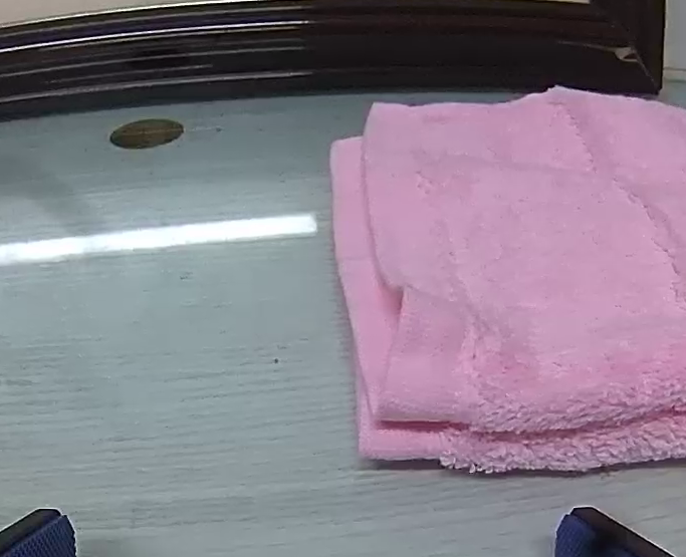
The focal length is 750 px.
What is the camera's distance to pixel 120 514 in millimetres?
162

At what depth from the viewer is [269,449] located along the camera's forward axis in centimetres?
18.0

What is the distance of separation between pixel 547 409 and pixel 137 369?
0.112 metres

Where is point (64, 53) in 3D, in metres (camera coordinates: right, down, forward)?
(-0.136, -0.113, 0.342)

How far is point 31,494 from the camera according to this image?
6.51 inches

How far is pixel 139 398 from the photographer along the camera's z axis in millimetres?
194

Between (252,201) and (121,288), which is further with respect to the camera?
(252,201)

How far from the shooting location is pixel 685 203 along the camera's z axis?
0.224 metres

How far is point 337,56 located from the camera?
36.2cm

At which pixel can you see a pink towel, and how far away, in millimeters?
[613, 282], 192 millimeters

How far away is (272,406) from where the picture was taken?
192 mm

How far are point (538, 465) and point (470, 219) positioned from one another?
0.262ft

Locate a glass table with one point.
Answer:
[100, 382]

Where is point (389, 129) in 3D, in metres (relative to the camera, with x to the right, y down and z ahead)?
(0.017, -0.055, 0.274)

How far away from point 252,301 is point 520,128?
0.120m

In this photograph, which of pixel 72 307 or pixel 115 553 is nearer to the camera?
pixel 115 553

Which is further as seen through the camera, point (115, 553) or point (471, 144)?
point (471, 144)

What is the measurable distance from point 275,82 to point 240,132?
4.7 centimetres

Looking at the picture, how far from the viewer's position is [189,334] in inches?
8.52
